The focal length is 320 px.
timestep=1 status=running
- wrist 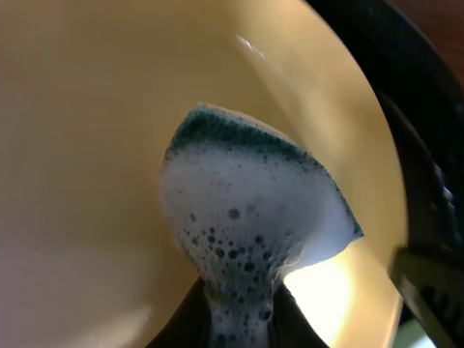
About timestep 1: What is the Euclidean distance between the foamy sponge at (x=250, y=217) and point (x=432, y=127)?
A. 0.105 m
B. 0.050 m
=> A.
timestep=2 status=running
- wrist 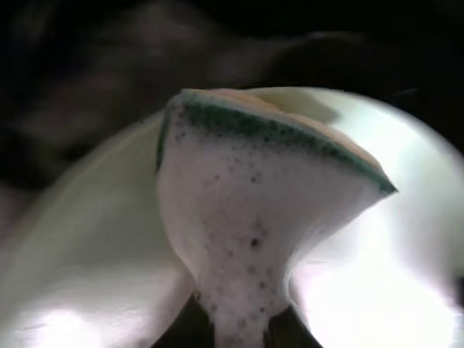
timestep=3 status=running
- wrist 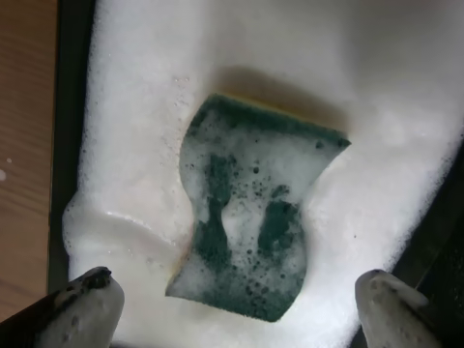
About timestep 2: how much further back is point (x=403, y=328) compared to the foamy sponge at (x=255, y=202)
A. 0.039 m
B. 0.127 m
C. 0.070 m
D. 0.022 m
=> A.
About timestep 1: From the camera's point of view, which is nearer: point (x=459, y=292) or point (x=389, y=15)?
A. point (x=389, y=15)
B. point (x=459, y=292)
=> B.
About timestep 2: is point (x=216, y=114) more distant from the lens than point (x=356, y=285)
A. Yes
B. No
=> B.
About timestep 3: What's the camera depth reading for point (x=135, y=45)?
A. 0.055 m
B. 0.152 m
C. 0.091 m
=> B.
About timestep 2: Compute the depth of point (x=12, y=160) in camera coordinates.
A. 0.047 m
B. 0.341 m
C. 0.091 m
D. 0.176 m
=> C.
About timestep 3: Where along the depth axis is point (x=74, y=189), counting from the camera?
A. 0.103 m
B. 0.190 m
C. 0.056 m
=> B.
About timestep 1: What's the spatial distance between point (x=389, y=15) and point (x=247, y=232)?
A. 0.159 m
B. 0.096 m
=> B.
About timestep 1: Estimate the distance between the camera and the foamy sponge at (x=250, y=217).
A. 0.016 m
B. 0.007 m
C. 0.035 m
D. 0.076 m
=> D.
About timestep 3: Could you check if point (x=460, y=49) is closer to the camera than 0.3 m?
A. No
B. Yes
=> B.
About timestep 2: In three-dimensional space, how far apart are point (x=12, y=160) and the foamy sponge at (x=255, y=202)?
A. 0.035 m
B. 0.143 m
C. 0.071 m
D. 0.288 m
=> C.
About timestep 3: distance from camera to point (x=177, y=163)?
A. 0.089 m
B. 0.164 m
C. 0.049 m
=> B.
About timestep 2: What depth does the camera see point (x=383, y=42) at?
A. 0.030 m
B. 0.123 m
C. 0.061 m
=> B.
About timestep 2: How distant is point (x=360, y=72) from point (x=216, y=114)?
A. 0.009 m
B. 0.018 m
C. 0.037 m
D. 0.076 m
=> D.
